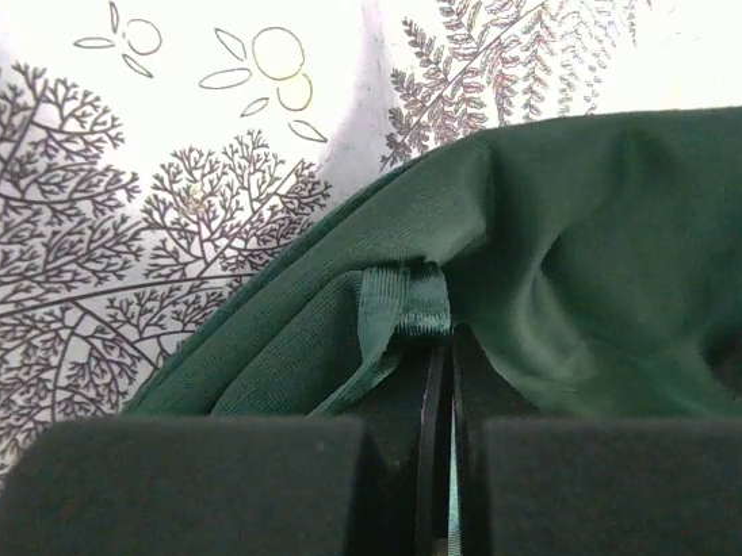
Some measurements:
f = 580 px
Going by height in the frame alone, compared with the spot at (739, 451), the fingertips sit higher.
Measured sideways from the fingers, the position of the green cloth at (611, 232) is 0.036 meters to the right.
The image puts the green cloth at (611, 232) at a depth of 0.127 meters.
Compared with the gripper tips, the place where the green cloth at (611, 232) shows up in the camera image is higher.
